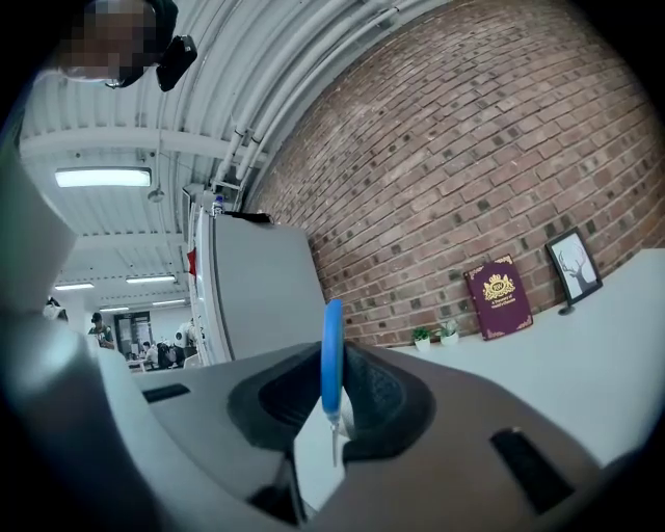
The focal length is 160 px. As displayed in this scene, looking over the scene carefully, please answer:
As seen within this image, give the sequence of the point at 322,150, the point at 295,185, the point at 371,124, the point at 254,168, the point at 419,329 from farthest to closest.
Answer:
the point at 254,168
the point at 295,185
the point at 322,150
the point at 371,124
the point at 419,329

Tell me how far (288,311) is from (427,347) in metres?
0.576

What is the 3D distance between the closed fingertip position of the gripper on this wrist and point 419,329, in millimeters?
561

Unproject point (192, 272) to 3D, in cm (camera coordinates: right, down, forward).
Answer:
(-70.2, 3.6, 62.2)

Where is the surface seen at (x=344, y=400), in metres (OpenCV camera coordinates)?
(0.029, 0.387, 0.367)

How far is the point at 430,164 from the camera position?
19.85 inches

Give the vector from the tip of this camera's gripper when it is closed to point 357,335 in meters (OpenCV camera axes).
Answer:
(0.130, 0.312, 0.670)

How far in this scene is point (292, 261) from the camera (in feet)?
2.563

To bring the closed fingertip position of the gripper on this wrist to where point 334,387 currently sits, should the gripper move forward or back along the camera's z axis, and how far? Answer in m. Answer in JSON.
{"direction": "back", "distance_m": 0.023}

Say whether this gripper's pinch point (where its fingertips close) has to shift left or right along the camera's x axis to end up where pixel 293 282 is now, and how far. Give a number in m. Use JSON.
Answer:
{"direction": "left", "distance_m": 0.190}

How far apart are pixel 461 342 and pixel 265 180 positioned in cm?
202.8

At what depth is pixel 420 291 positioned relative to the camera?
0.569m

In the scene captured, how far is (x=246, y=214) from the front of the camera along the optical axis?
2.221 feet

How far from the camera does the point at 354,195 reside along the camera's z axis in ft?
2.492

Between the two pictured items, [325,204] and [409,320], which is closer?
[409,320]

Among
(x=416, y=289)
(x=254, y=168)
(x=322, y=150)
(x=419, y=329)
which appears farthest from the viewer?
(x=254, y=168)

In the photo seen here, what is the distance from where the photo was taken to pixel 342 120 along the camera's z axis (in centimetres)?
78.2

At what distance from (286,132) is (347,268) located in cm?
152.1

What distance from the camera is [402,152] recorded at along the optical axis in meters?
0.574

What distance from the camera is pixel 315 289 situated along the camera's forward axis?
0.821m

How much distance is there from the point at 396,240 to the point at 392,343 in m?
0.461

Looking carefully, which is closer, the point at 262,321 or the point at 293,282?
the point at 262,321

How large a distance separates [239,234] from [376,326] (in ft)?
2.484

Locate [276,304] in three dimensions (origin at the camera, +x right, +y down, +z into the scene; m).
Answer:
(-0.244, 0.168, 0.633)

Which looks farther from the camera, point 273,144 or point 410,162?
point 273,144

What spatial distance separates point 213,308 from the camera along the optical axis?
44.5 cm

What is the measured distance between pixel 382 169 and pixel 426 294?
22.88 inches
